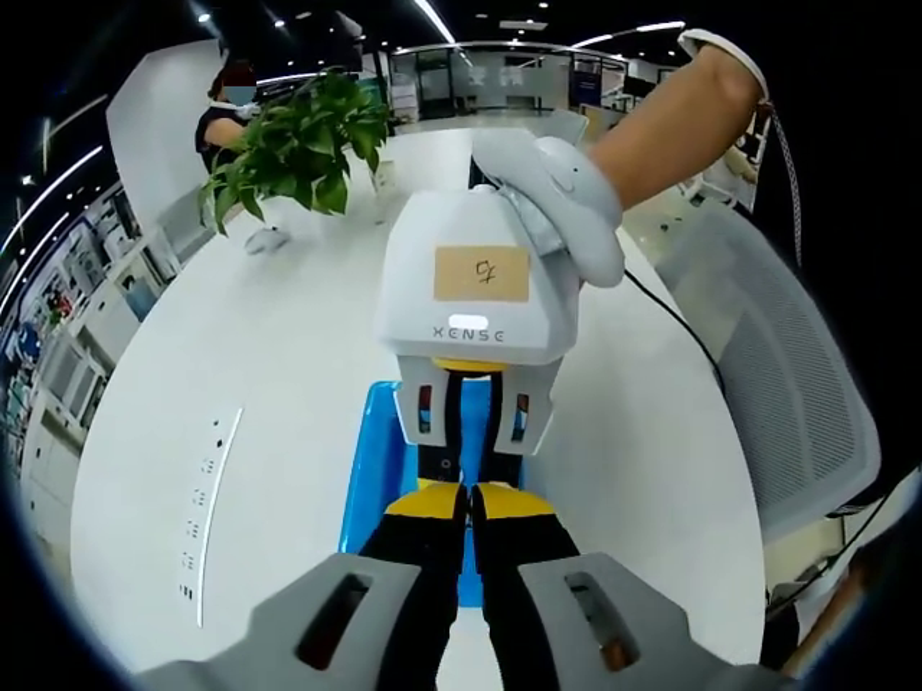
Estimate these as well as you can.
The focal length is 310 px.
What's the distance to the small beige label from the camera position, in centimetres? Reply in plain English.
Around 7.9 centimetres.
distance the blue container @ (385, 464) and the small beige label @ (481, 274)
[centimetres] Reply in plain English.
It comes to 21.4 centimetres.
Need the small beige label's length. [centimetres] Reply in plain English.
Looks like 2.5 centimetres.
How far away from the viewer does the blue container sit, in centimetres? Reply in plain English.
Close to 24.0 centimetres.
